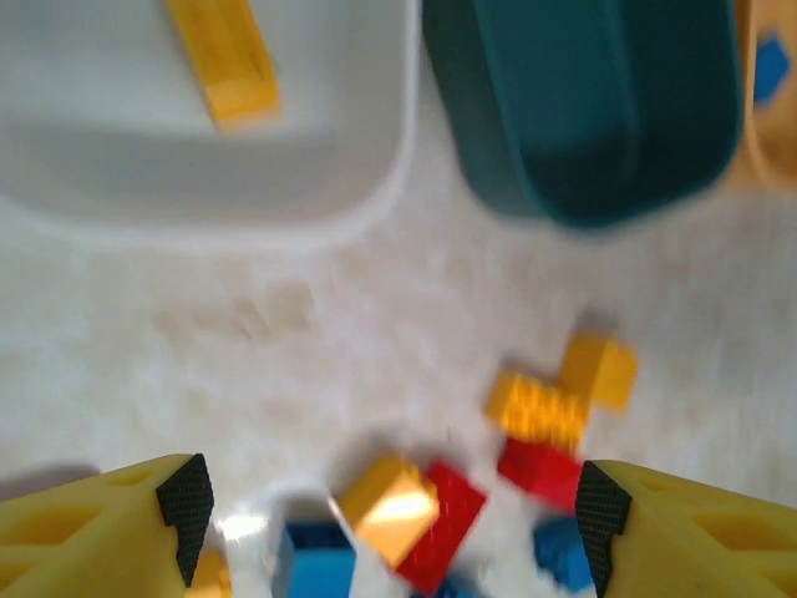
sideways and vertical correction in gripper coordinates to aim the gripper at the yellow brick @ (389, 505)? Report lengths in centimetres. left: 0.2 cm, down: 12.8 cm
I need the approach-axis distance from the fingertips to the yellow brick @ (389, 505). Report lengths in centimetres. around 10.8 cm
